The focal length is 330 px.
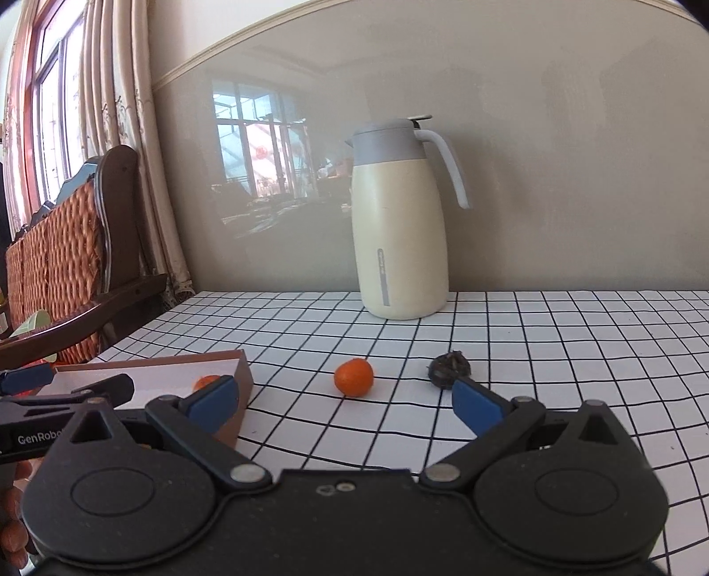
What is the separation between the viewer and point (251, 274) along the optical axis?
2.345 ft

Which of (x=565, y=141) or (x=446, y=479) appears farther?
(x=565, y=141)

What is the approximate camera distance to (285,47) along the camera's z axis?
19.25 inches

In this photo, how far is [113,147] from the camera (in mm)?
576

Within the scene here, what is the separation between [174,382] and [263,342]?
0.478ft

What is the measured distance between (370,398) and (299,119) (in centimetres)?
49.9

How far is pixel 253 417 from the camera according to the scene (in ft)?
1.03

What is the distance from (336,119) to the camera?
1.706ft

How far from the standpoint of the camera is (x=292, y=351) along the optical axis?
0.43m

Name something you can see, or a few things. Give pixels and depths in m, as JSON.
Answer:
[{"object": "dark fruit", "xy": [449, 368], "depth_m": 0.304}, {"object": "checked tablecloth", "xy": [554, 346], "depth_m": 0.335}]

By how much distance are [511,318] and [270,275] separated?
485mm

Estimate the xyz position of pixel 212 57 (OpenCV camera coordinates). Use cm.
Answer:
(-29.7, -54.1, 54.1)

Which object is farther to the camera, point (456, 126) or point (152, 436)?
point (456, 126)

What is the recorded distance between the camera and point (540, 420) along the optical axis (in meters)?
0.07

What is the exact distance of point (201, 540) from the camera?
3.8cm

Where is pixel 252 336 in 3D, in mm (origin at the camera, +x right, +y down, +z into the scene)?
(-142, 52, 488)

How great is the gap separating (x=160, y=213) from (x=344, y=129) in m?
0.49

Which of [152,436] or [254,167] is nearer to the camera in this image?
[152,436]
